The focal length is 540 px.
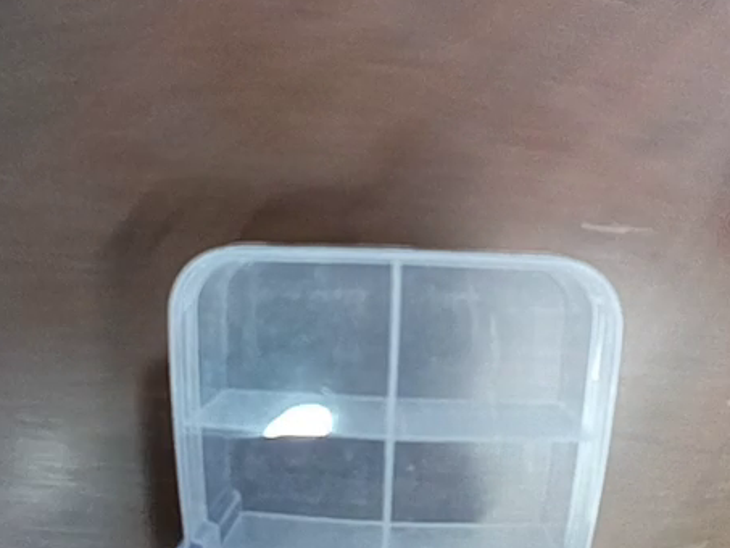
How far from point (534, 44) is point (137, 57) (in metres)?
0.080

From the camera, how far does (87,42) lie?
0.290 feet

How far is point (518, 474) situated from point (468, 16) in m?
0.089

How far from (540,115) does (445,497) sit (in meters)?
0.078

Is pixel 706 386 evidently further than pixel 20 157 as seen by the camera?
Yes

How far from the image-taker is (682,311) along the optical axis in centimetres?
11.7

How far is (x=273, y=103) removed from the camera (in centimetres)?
9.6

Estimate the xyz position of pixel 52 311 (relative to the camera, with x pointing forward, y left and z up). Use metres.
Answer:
(0.089, 0.058, -0.006)

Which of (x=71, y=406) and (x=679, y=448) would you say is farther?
(x=679, y=448)

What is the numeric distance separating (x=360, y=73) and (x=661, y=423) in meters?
0.107

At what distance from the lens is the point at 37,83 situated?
0.285 ft

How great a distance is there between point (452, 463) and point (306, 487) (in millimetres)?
25

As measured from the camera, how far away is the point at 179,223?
94 millimetres

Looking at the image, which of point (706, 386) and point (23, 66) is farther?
point (706, 386)

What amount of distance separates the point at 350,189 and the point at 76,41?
61 mm

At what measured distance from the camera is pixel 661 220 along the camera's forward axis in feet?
0.374

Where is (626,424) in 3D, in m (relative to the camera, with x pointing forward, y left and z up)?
(0.115, -0.062, -0.035)

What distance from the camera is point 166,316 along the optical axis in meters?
0.094

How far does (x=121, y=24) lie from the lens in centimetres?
8.9

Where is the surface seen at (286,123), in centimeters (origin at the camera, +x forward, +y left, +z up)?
(9.7, 1.4, 2.8)

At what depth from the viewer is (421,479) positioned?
0.086 metres
